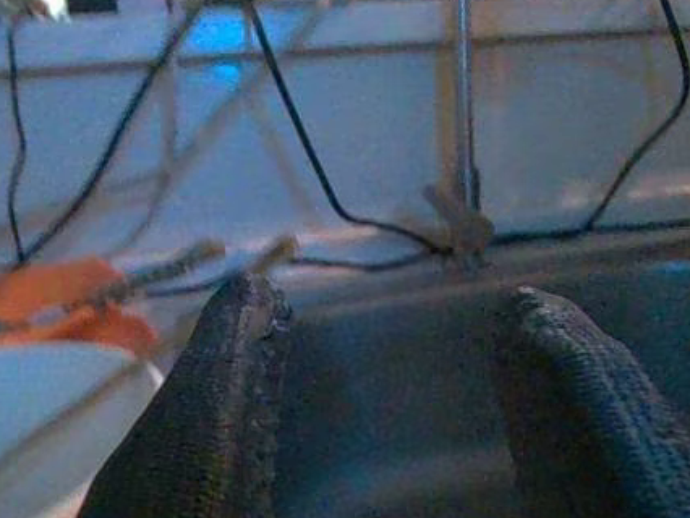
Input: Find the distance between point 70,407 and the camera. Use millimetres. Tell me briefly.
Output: Point 70,407 is at a depth of 228 millimetres.
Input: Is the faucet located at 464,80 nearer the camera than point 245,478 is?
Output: no
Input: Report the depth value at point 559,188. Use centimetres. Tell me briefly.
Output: Point 559,188 lies at roughly 65.0 centimetres from the camera.
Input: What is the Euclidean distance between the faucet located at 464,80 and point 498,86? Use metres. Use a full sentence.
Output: In the real scene, the faucet located at 464,80 and point 498,86 are separated by 0.081 metres, point to point.
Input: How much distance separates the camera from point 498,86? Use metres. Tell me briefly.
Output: Point 498,86 lies at roughly 0.610 metres from the camera.
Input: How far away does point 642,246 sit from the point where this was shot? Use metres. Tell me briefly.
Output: Point 642,246 appears at a camera distance of 0.606 metres.
